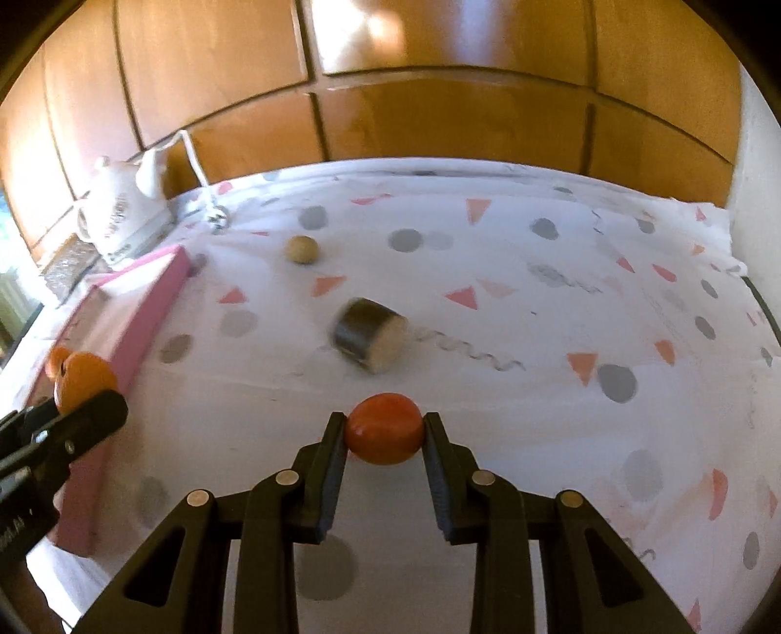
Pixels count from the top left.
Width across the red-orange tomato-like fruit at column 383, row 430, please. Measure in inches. 1.2 inches
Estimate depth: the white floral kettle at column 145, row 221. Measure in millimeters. 327 millimeters
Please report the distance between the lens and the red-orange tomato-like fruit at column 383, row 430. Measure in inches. 4.1 inches
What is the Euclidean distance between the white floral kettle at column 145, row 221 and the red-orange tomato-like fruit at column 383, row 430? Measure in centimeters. 48.1 centimeters
